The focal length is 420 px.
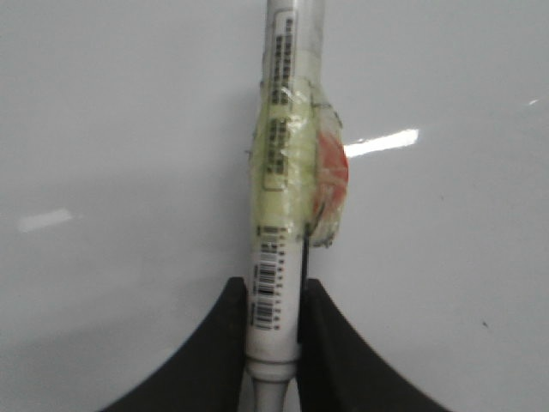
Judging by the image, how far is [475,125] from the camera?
16.3cm

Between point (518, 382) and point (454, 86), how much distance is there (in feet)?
0.381

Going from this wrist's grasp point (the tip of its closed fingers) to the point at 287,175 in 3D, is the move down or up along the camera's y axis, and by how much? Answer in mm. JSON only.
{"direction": "up", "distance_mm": 36}

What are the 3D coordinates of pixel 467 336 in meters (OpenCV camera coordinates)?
(0.073, 0.056, 0.163)

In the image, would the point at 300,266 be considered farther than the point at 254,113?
No

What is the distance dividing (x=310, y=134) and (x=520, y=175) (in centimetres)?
10.6

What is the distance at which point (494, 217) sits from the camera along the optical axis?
6.43 inches

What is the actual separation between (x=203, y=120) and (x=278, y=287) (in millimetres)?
83

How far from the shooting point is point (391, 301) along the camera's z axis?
0.528 feet

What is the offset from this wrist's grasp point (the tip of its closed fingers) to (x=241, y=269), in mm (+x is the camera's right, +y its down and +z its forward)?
(-12, -3, 43)

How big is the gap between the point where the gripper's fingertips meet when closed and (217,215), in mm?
53

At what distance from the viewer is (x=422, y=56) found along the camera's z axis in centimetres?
16.3

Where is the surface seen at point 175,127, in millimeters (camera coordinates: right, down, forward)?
(-37, -23, 159)

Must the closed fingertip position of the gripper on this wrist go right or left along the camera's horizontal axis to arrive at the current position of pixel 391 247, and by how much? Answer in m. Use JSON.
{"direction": "right", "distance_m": 0.045}

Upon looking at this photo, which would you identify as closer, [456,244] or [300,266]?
[300,266]

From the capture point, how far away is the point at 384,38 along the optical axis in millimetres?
162

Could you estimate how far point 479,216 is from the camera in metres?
0.163

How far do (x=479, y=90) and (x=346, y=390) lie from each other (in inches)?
5.37

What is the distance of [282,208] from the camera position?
0.099 m

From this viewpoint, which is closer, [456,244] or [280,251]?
[280,251]

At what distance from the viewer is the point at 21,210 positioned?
156 mm

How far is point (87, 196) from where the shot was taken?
157 mm

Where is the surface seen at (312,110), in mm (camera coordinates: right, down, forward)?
(9, -19, 101)

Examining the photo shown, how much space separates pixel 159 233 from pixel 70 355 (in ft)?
0.179

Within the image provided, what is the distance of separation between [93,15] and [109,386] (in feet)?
0.450
